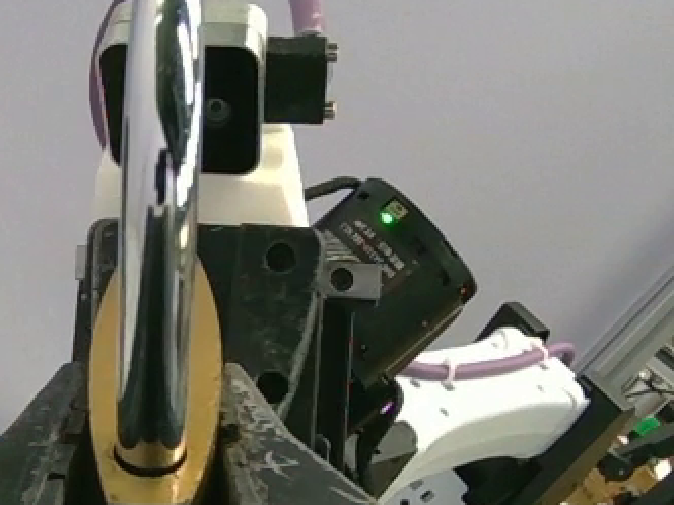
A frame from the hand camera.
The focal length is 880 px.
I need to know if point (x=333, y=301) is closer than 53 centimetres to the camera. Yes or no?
Yes.

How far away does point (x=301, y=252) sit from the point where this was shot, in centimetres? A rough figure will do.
21

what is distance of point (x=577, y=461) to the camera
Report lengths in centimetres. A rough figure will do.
54

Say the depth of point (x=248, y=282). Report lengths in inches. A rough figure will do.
8

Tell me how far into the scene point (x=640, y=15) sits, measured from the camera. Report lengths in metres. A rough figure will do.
0.75

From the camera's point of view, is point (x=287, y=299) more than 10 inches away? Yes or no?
No.

